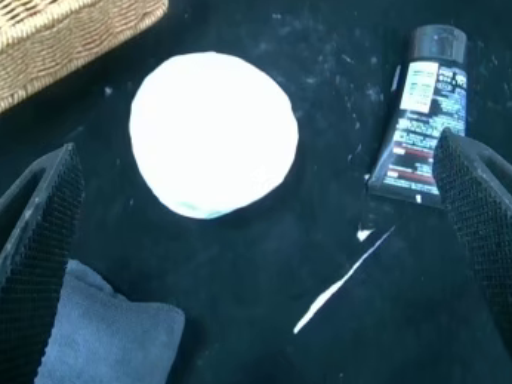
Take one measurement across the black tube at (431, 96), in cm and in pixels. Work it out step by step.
True size ≈ 12.9 cm
Edges: (406, 199), (449, 25)
Size in pixels = √((449 − 406)² + (199 − 25)²) = 179 px
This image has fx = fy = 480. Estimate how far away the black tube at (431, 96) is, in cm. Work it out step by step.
Distance from the camera = focal length × true size ÷ size in pixels = 480 × 12.9 ÷ 179 = 34.6 cm
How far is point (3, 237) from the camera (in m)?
0.09
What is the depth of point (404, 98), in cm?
34.2
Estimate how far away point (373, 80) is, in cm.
37.5
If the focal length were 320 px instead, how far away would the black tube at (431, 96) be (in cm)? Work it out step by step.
Distance from the camera = focal length × true size ÷ size in pixels = 320 × 12.9 ÷ 179 = 23.1 cm
